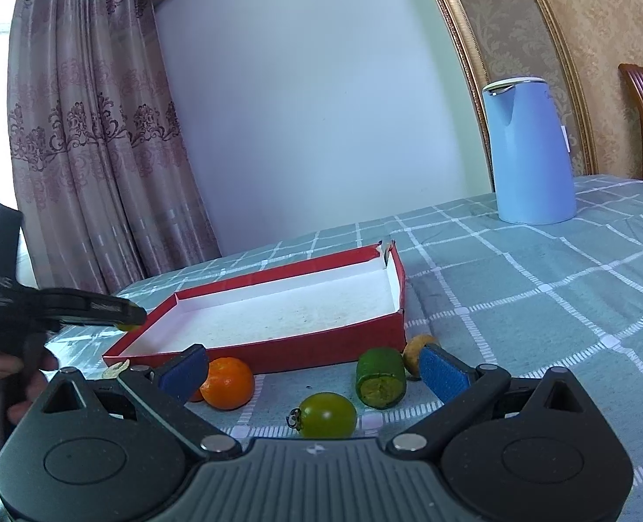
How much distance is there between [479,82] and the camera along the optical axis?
82.1 centimetres

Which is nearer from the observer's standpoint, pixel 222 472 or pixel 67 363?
pixel 222 472

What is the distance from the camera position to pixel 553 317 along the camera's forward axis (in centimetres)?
21.4

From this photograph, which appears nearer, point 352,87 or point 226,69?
point 352,87

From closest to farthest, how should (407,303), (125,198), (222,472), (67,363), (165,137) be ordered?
(222,472), (407,303), (67,363), (125,198), (165,137)

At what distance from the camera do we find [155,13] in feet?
3.84

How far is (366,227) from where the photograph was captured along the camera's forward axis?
0.69m

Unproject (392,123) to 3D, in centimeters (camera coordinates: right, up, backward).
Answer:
(25.5, 48.9, -107.4)

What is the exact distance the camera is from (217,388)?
0.22m

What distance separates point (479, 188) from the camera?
1038mm

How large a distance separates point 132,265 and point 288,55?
39.37 inches

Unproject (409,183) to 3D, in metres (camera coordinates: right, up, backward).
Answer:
(0.316, 0.280, -1.129)

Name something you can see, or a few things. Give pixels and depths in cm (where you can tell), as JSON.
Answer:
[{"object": "red tray", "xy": [318, 347], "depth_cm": 24.3}, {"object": "small brown fruit", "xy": [415, 349]}, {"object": "orange tangerine", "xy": [227, 382], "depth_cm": 22.1}, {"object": "counter", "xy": [537, 310], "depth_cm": 23.1}]

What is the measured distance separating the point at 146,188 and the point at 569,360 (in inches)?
57.14

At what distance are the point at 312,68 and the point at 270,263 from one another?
35.01 inches

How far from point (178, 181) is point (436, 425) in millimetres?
1541

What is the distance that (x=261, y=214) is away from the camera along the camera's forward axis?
1.38 meters

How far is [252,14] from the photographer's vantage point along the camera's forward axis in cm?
106.8
